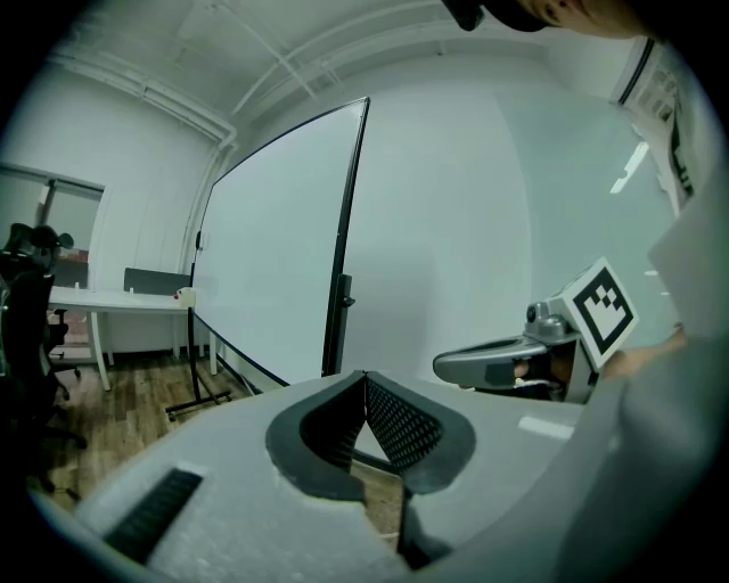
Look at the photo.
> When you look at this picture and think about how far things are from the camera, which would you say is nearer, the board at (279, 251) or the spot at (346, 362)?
board at (279, 251)
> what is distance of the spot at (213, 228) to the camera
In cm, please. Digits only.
72.9
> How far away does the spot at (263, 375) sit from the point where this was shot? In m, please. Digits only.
1.268
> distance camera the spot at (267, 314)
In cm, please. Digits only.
46.1
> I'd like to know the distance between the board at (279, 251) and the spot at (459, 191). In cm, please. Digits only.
86.4
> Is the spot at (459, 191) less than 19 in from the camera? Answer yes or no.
No.
